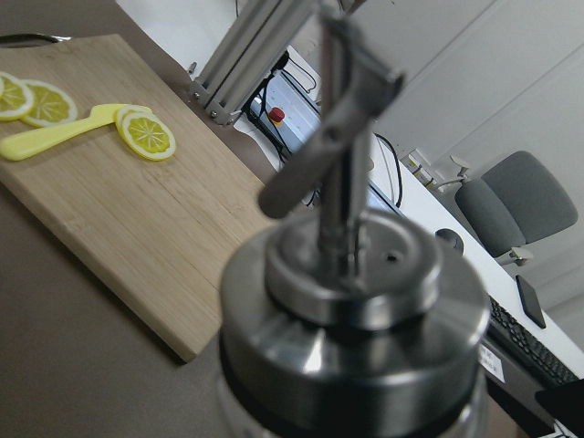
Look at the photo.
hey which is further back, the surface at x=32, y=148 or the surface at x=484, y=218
the surface at x=484, y=218
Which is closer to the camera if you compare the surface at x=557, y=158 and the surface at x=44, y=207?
the surface at x=44, y=207
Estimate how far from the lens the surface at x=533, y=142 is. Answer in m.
around 2.13 metres
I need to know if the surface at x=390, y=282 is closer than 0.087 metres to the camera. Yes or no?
no
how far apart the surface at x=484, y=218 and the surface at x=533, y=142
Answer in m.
around 0.49 metres
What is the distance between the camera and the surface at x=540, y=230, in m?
around 1.94 metres
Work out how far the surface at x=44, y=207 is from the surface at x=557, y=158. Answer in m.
around 2.36 metres
